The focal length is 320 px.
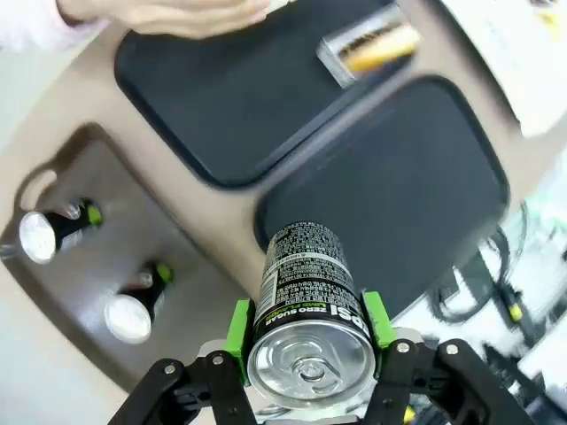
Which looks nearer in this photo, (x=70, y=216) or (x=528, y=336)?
(x=70, y=216)

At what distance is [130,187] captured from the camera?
0.375m

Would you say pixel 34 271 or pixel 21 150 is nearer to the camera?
pixel 21 150

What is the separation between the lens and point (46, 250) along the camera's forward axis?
26.7cm

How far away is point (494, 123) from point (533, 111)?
7.1cm

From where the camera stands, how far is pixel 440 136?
0.391 meters

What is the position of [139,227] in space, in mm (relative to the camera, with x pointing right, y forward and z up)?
(-186, 388, -14)

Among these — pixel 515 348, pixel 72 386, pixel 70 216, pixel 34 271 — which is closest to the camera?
pixel 70 216

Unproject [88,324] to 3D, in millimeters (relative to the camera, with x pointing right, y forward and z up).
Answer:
(-303, 415, -167)

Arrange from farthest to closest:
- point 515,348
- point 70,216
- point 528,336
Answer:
1. point 515,348
2. point 528,336
3. point 70,216

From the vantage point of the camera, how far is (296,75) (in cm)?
36.2

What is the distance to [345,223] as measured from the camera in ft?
1.339

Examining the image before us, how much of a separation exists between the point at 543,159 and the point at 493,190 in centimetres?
13.8

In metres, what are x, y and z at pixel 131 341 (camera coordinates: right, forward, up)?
(-0.160, 0.295, -0.131)

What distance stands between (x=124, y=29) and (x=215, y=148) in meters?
0.207

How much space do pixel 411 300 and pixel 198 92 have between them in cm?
41.1

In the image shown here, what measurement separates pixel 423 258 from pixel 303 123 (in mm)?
254

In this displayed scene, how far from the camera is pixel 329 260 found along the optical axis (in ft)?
0.506

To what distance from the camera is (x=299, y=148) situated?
0.382 m

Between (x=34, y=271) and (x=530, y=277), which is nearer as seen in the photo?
(x=34, y=271)

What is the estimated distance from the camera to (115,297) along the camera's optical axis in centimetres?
28.6

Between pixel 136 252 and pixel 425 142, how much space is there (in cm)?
41.0

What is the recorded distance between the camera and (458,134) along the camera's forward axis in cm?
39.2
